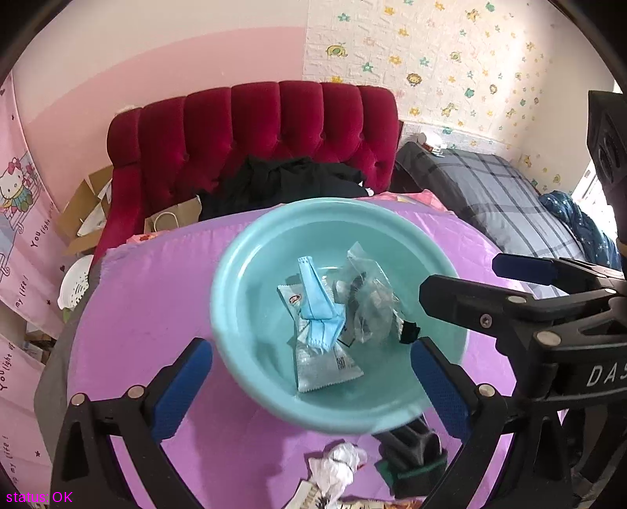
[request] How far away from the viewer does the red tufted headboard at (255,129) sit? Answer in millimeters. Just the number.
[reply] 778
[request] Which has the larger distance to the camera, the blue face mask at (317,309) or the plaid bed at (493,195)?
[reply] plaid bed
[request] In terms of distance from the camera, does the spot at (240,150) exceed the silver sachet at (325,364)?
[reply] Yes.
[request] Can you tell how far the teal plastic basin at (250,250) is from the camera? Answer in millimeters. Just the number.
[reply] 268
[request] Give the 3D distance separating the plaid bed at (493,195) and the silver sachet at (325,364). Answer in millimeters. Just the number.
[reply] 1294
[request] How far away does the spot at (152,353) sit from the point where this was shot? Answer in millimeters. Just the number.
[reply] 253
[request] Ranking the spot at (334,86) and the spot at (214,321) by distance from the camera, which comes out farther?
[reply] spot at (334,86)
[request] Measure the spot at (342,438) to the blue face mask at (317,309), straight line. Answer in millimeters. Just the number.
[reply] 155
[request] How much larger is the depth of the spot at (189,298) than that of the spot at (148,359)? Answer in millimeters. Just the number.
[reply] 60
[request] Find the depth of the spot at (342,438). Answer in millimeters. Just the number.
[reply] 224
